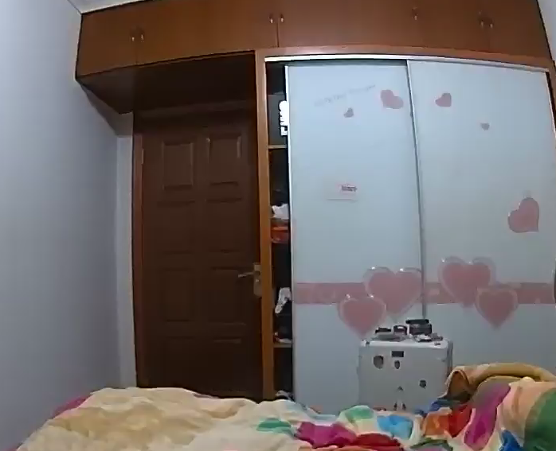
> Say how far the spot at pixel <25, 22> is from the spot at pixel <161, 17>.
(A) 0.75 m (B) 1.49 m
A
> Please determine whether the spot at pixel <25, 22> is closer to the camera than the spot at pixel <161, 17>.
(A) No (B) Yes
B
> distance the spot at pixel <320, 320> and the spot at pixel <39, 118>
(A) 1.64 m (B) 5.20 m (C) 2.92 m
A
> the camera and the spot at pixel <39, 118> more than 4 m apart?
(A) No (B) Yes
A
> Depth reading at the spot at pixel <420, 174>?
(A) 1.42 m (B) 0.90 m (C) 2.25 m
C
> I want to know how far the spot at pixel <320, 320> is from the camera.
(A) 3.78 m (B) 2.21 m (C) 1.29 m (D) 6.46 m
B
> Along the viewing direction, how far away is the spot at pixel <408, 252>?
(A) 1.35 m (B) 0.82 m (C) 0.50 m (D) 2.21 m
D
